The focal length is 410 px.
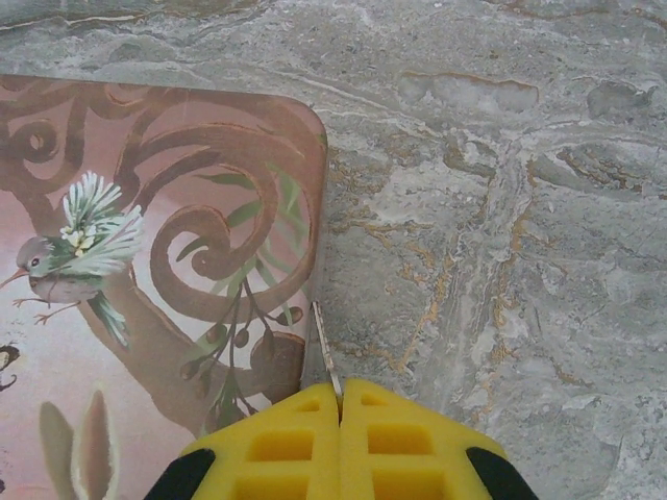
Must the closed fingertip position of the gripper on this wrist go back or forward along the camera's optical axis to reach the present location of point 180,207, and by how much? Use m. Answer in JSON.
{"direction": "forward", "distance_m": 0.019}

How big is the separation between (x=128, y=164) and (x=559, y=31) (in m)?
0.218

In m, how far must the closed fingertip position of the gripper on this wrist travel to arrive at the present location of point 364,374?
0.083

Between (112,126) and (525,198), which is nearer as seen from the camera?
(112,126)

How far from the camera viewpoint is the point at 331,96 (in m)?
0.204

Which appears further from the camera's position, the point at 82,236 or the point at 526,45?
the point at 526,45

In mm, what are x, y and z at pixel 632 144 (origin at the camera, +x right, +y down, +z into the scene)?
(143, -51, 194)

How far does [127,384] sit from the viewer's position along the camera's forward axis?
0.324 ft

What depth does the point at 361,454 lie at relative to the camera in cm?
6.3

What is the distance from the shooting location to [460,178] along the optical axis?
19.3 cm

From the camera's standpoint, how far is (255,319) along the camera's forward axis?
4.15 inches

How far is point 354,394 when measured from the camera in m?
0.084

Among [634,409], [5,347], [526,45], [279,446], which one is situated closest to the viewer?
[279,446]

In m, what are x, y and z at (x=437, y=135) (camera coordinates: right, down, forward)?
(0.049, -0.055, 0.198)

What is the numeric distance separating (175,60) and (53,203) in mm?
130

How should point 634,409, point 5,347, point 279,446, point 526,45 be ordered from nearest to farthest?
point 279,446, point 5,347, point 634,409, point 526,45

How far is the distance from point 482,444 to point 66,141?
13.1cm

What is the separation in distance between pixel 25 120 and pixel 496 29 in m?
0.212

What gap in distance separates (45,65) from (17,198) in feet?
0.469

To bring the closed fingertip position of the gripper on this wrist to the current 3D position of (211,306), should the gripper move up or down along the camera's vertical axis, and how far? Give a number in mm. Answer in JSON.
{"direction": "up", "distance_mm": 21}

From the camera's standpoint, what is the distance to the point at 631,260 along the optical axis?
0.182 metres

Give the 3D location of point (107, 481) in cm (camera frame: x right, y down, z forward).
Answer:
(-5.3, 5.4, 9.4)

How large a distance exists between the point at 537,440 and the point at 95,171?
189 mm

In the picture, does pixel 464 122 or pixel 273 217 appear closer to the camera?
pixel 273 217

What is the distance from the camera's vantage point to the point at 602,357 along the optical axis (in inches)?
6.79

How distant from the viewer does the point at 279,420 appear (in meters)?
0.074

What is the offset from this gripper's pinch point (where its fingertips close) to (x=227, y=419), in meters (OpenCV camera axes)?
(-0.027, 0.005, 0.004)
